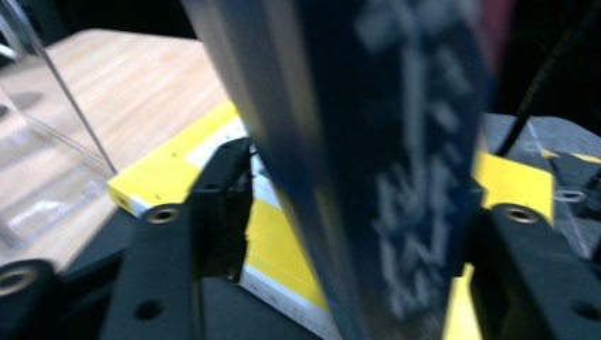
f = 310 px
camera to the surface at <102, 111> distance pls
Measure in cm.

About 33.7 cm

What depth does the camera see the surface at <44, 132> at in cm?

About 30.6 cm

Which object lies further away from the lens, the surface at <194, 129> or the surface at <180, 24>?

The surface at <180, 24>

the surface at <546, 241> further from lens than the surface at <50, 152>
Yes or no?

No

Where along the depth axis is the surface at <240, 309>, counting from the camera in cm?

About 14.7 cm

